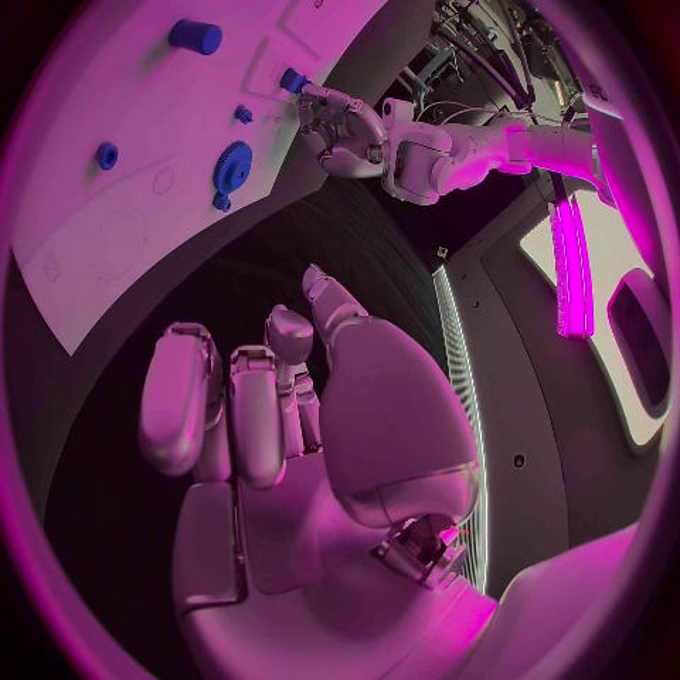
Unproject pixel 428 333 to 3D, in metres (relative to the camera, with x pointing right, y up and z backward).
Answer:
(0.949, 0.043, -1.816)

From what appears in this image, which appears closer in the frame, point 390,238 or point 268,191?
point 268,191

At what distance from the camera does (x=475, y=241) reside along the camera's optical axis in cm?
220.0

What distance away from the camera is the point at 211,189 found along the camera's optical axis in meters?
0.188

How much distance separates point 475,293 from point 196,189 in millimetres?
2589

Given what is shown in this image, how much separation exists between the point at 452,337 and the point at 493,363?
0.630m

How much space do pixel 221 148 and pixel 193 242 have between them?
140mm

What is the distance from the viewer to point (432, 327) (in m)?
1.973

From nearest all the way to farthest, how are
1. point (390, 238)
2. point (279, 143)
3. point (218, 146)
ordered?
point (218, 146), point (279, 143), point (390, 238)

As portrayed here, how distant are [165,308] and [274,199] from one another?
0.349 m

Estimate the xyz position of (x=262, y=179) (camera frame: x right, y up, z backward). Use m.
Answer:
(-0.134, 0.237, -0.292)

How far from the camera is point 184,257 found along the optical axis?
23.5 cm

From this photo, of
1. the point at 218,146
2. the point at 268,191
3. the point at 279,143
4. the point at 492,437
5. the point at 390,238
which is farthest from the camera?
the point at 390,238

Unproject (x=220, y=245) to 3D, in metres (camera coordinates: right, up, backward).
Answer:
(-0.232, 0.150, -0.327)

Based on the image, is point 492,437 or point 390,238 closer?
point 492,437

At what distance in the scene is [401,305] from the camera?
159.0 centimetres

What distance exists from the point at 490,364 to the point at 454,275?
4.359ft

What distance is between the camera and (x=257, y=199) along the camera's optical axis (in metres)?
0.323

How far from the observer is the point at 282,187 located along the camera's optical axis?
43.3cm

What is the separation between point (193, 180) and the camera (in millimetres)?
149

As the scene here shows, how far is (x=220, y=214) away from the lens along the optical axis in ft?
0.804

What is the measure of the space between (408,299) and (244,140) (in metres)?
1.761

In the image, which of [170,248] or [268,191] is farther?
[268,191]
